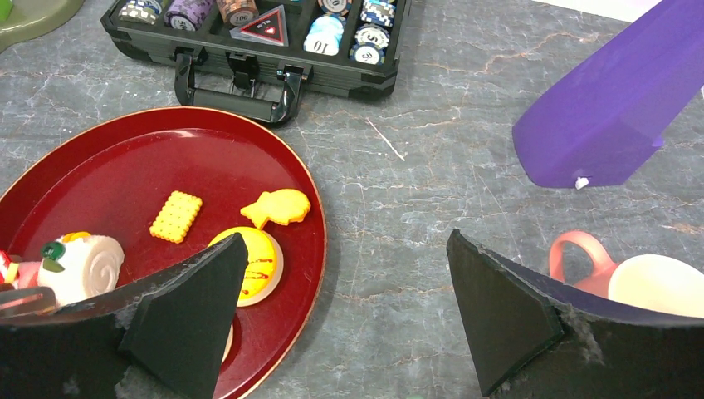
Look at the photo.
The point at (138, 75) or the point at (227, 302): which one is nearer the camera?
It's the point at (227, 302).
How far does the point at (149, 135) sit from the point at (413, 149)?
About 28.4 centimeters apart.
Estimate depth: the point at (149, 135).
Estimated at 38.2 centimeters.
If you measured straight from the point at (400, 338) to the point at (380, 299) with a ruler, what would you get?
Roughly 3.7 centimeters in a straight line.
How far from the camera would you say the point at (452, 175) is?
Somewhere near 38.4 centimeters.
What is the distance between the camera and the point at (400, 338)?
It's about 30.9 centimeters away.
